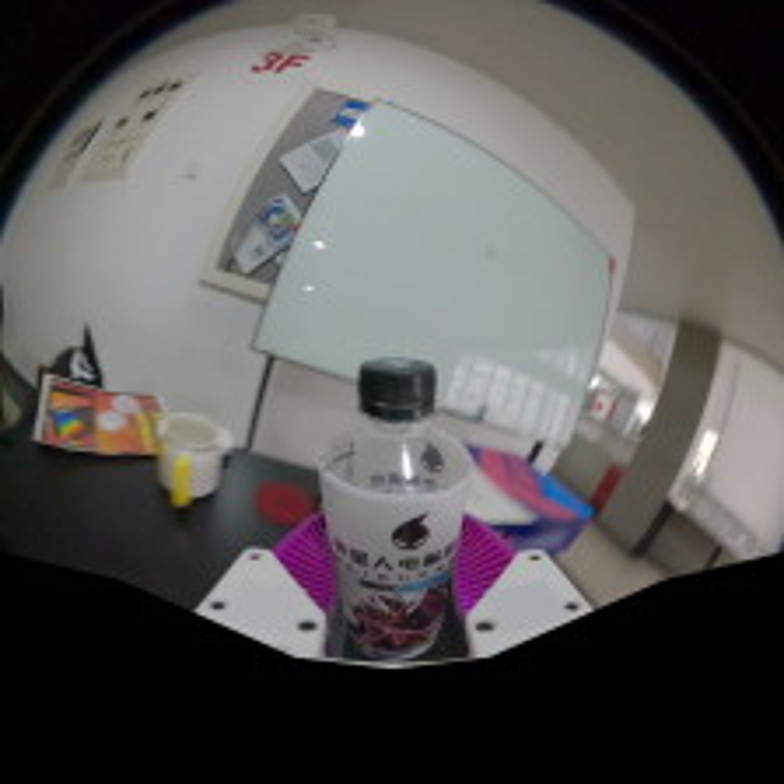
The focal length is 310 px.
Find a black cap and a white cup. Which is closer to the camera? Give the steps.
Black cap: pixel (393, 390), depth ≈ 9.7 cm
White cup: pixel (194, 446), depth ≈ 29.7 cm
Comparison: 9.7 < 29.7
Closer to the camera: black cap
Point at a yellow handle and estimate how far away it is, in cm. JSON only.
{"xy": [180, 495], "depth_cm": 27.1}
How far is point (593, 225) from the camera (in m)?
1.354
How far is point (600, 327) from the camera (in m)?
1.069
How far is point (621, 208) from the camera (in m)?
1.380
